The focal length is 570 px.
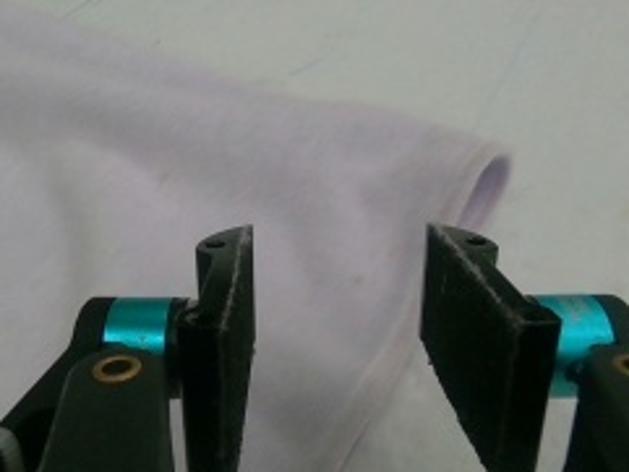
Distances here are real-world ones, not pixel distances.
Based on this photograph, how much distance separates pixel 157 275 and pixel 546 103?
6.05 inches

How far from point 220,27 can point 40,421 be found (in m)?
0.228

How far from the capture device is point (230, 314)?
76 mm

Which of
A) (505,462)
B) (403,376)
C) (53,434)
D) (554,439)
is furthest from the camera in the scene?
(403,376)

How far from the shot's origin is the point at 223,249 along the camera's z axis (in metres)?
0.092

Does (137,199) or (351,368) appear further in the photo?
(137,199)

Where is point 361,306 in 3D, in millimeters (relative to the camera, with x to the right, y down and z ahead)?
(13, 20, 163)

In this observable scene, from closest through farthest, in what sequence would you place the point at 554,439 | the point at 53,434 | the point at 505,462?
the point at 53,434, the point at 505,462, the point at 554,439

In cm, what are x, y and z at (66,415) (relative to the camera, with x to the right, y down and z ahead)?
(-2.7, 2.0, 5.9)

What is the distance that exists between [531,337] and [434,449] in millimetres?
75

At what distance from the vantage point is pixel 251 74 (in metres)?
0.236

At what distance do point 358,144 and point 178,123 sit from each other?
70 millimetres

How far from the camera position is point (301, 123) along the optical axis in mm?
215

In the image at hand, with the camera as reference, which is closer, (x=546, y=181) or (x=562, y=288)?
(x=562, y=288)

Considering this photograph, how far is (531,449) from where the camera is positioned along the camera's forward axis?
77mm

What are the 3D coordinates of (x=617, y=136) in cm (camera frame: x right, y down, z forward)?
(10.4, -3.4, 20.3)

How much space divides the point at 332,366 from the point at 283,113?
0.108 meters

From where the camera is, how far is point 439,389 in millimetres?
146

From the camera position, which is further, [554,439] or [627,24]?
[627,24]

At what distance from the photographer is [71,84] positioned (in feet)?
0.783

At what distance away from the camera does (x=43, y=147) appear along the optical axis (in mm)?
214

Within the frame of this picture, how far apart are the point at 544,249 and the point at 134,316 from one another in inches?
5.23

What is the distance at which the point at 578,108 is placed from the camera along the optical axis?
21.3 cm
